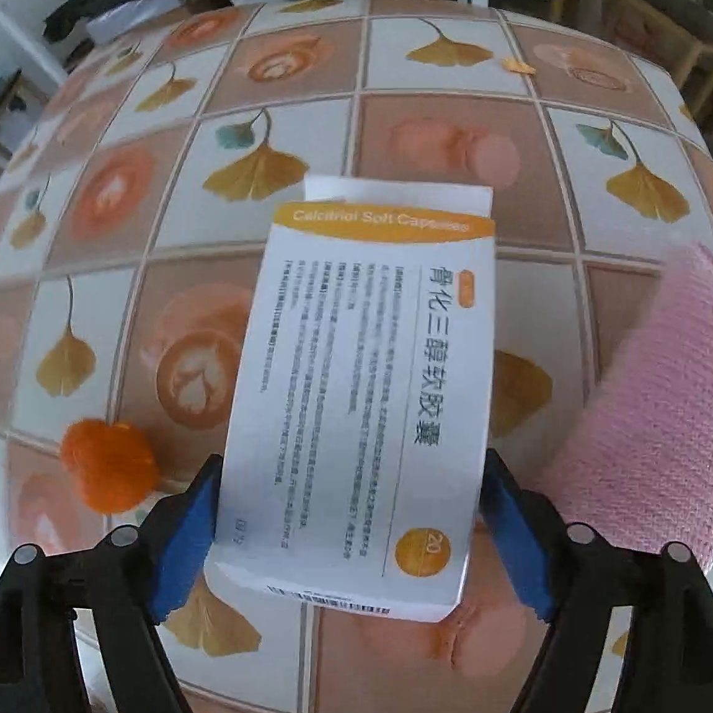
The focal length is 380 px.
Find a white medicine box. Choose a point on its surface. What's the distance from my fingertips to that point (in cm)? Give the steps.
Where the fingertips would meet: at (351, 467), depth ~ 12.9 cm
White medicine box: at (366, 385), depth ~ 9.8 cm
Ahead = object depth - fingertip depth = 9.8 - 12.9 = -3.1 cm
Right of the fingertips ~ 0.3 cm
Down from the fingertips ~ -3.0 cm
Straight-line distance = sqrt(ahead**2 + right**2 + down**2) = sqrt((-3.1)**2 + 0.3**2 + (-3.0)**2) = 4.3 cm
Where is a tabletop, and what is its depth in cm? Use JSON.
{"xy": [446, 107], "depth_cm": 15.4}
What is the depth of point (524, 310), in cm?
12.7
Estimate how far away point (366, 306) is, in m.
0.103
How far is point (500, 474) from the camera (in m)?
0.094
